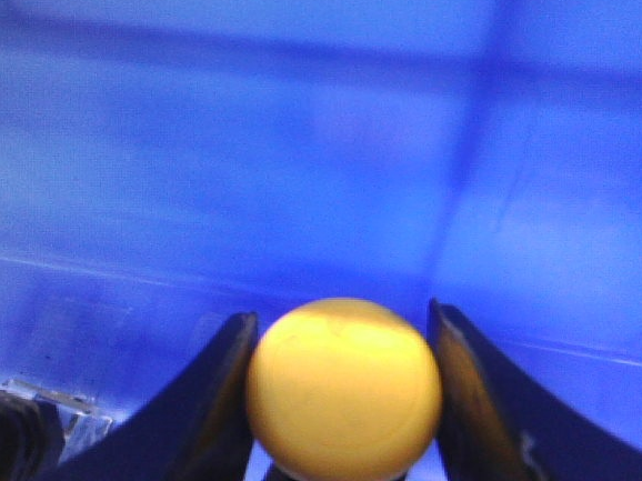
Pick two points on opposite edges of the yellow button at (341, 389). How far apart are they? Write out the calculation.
Physical span: about 3.3 cm
Edge pixels: (247, 389), (440, 389)
Span in pixels = 440 - 247 = 193 px
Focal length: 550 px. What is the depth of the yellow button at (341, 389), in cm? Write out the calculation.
Distance = focal length * physical span / span in pixels = 550 * 3.3 / 193 = 9.4 cm
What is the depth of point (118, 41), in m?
0.090
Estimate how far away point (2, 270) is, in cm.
20.3
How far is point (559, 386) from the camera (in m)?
0.180
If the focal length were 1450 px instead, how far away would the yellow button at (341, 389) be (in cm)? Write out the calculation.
Distance = focal length * physical span / span in pixels = 1450 * 3.3 / 193 = 24.8 cm
